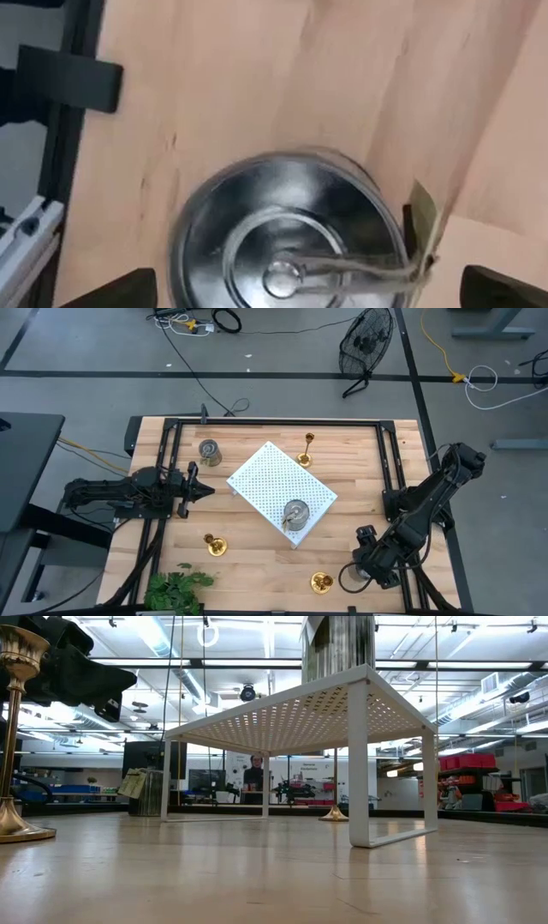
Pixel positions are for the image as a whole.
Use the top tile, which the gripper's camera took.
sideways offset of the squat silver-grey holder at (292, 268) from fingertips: left: 0.4 cm
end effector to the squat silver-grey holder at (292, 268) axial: 1.6 cm
